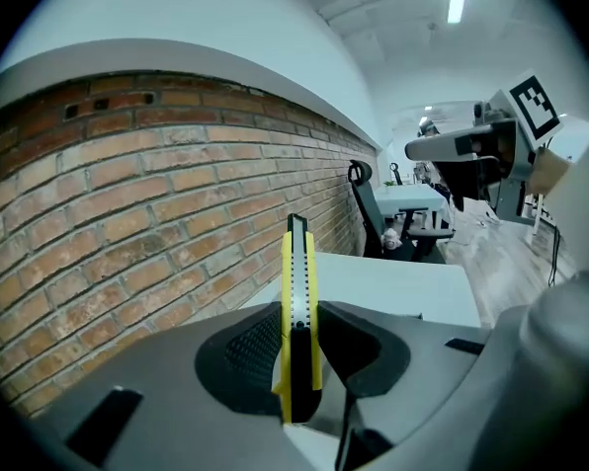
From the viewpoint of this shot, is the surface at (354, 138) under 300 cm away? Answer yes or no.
yes
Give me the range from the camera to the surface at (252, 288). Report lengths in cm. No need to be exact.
about 46 cm
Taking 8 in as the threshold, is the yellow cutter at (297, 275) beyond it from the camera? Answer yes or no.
no
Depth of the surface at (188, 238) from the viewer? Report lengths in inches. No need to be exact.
about 12 in
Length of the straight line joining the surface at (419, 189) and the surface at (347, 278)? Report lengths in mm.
about 1816 mm
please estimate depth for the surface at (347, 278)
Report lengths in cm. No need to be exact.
about 44 cm
